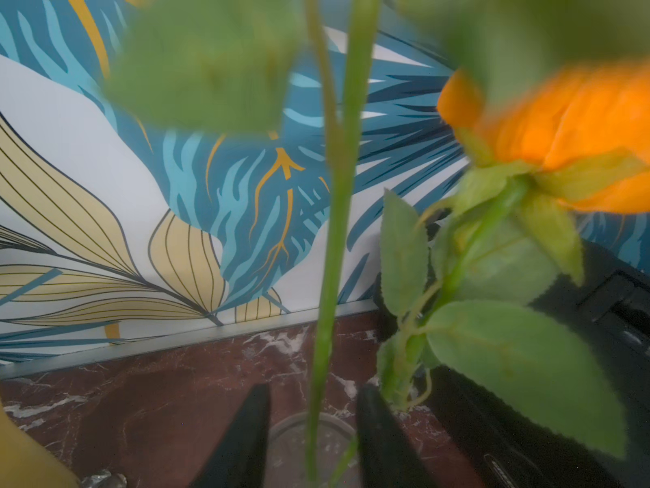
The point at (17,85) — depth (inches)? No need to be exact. It's about 8 in away.
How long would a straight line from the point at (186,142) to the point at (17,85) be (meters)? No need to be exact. It comes to 0.12 m.
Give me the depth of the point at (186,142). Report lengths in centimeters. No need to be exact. 26 cm from the camera.
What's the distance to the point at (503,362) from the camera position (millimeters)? Depth: 87 mm.
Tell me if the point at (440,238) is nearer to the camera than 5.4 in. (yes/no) Yes
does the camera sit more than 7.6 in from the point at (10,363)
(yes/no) Yes
